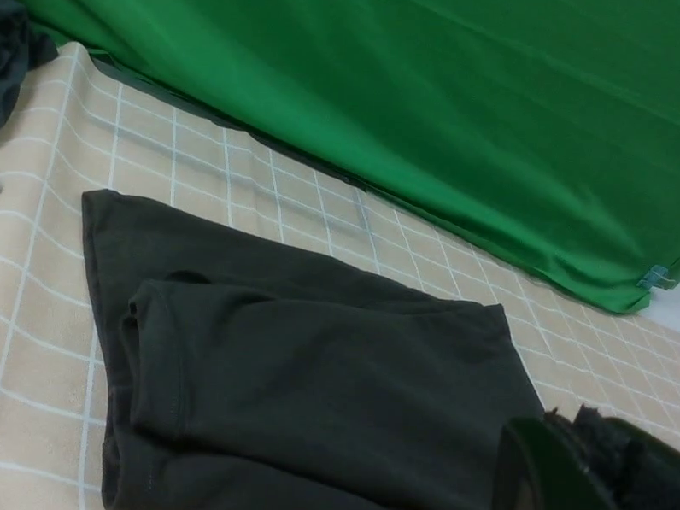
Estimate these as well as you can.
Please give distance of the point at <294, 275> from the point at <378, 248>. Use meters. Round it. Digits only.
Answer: 0.15
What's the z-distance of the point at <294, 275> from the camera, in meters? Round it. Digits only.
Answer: 0.54
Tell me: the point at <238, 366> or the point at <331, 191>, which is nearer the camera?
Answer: point at <238, 366>
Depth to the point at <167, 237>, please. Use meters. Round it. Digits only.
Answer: 0.50
